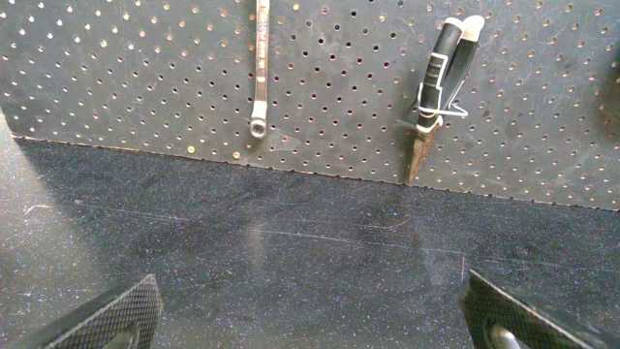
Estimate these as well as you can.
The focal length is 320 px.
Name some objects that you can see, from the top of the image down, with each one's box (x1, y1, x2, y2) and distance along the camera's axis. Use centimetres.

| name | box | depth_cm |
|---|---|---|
| metal wrench | [249, 0, 269, 139] | 32.6 |
| black handled pliers | [408, 16, 484, 183] | 27.6 |

